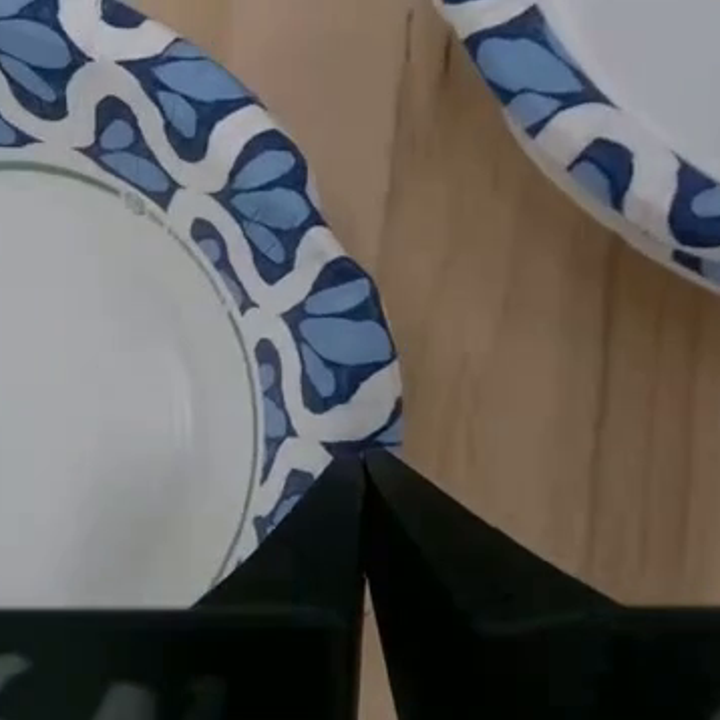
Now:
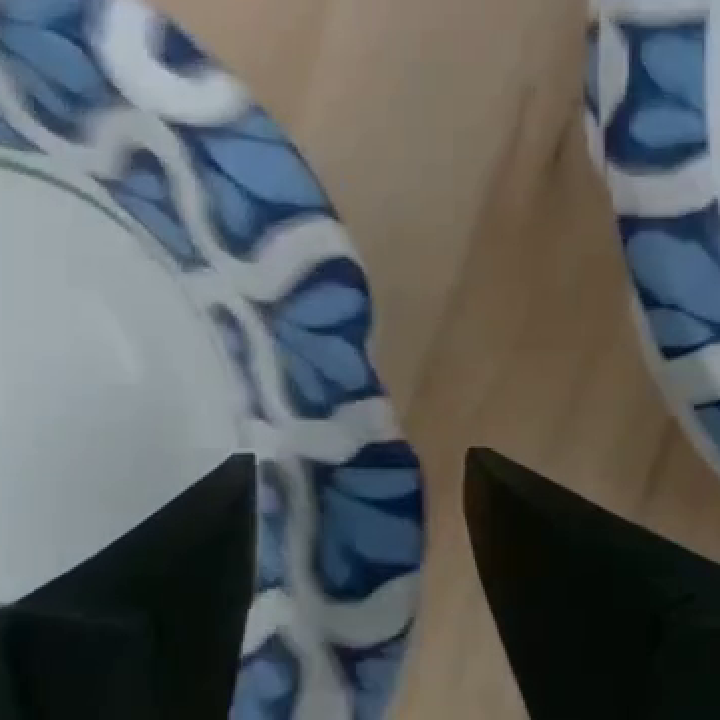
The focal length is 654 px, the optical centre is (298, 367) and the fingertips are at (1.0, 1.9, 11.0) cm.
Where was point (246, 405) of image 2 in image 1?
[238, 305]
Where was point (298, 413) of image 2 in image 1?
[271, 278]
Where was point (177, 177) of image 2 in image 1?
[138, 109]
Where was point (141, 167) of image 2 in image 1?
[112, 118]
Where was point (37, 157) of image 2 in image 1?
[32, 149]
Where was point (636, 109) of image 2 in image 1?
out of view
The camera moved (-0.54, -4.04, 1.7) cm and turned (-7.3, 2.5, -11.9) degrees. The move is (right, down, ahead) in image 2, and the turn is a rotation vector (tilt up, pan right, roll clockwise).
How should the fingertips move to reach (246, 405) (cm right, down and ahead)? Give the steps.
Same point in image 1: (238, 305)
Lens distortion: small
Without the rotation = (238, 305) rotated by (7.3, -2.5, 11.9) degrees = (231, 205)
Shift in y = 205 − 405 = -200 px
Pixels from centre = 205 − 367 = -162 px
Depth = (focal length × move down − pixels from centre × move ahead) ÷ shift = (654 × (-4.04) − (-162) × 1.7) ÷ (-200) = (-2642.16 − (-275.4)) ÷ (-200) = -2366.76 ÷ (-200) = 11.8 cm
Right of the camera = (x − centre x) × depth ÷ focal length = (246 − 298) × 11.8 ÷ 654 = -0.9 cm
Down from the camera = (y − centre y) × depth ÷ focal length = (405 − 367) × 11.8 ÷ 654 = 0.7 cm
From the fingertips = (right, down, depth) − fingertips = (-0.9, 0.7, 11.8) − (1.0, 1.9, 11.0) = (-1.9, -1.2, 0.8) cm
Between the fingers? maybe
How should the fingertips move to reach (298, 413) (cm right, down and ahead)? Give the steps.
Same point in image 1: (271, 278)
Lens distortion: small
Without the rotation = (271, 278) rotated by (7.3, -2.5, 11.9) degrees = (270, 185)
Shift in y = 185 − 413 = -228 px
Pixels from centre = 185 − 367 = -182 px
Depth = (focal length × move down − pixels from centre × move ahead) ÷ shift = (654 × (-4.04) − (-182) × 1.7) ÷ (-228) = (-2642.16 − (-309.4)) ÷ (-228) = -2332.76 ÷ (-228) = 10.2 cm
Right of the camera = (x − centre x) × depth ÷ focal length = (298 − 298) × 10.2 ÷ 654 = 0.0 cm
Down from the camera = (y − centre y) × depth ÷ focal length = (413 − 367) × 10.2 ÷ 654 = 0.7 cm
From the fingertips = (right, down, depth) − fingertips = (0.0, 0.7, 10.2) − (1.0, 1.9, 11.0) = (-1.0, -1.2, -0.8) cm
Between the fingers? maybe
